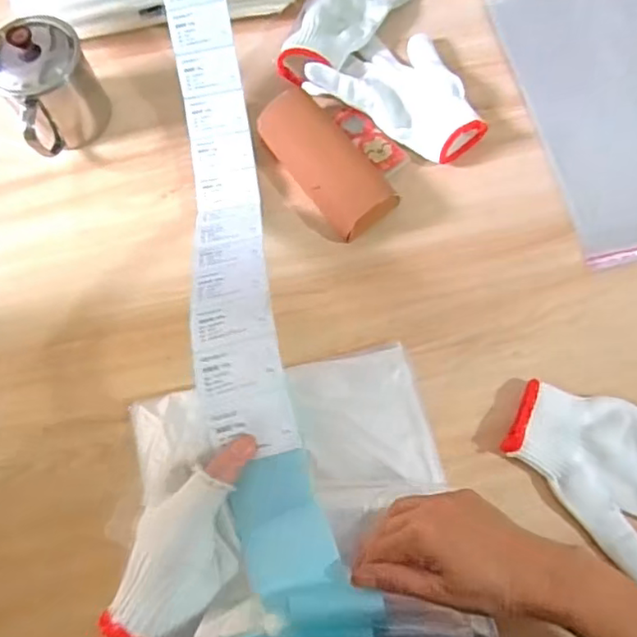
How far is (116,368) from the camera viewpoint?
1.795 ft

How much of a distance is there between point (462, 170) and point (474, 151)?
0.078 ft

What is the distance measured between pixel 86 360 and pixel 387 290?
0.935 ft

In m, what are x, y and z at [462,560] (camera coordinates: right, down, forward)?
(0.089, 0.150, 0.375)

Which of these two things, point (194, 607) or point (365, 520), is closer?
point (194, 607)

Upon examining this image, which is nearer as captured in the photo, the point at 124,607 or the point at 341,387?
the point at 124,607

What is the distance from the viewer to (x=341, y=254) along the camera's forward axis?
0.577 metres

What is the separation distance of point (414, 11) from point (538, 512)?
530 millimetres

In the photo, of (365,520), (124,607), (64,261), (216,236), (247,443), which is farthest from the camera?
(64,261)

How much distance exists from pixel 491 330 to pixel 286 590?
0.280 meters

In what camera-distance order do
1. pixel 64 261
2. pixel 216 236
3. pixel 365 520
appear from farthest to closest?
pixel 64 261
pixel 216 236
pixel 365 520

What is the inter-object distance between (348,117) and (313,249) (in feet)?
0.480

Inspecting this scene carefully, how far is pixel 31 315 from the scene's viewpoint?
57.4 cm

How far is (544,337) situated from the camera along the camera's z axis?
538 millimetres

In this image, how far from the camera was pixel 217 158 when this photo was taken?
600mm

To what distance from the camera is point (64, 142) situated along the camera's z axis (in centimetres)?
62.6

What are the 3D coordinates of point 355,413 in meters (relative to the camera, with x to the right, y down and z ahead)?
(0.032, 0.082, 0.523)

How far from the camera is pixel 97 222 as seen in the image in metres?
0.606

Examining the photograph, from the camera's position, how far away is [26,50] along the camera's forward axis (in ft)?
1.801

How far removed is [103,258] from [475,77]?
419mm

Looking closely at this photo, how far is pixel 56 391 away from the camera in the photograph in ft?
1.795

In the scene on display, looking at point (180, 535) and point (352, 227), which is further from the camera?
point (352, 227)

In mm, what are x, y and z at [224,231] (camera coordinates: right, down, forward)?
(-82, -75, 526)
